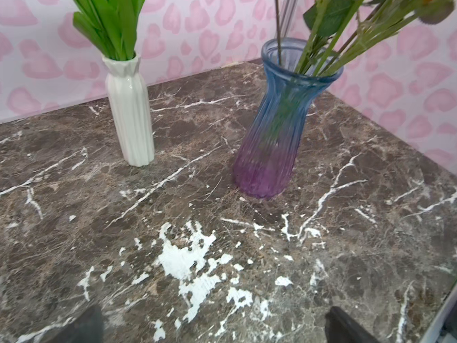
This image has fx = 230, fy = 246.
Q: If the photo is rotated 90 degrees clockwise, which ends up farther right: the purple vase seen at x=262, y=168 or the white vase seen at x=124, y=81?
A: The white vase
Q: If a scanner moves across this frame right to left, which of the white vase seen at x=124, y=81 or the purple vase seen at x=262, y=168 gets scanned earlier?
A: The purple vase
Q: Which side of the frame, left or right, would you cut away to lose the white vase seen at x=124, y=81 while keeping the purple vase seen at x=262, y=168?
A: Left
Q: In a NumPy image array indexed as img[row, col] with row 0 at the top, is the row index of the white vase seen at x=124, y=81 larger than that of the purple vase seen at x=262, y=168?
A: No
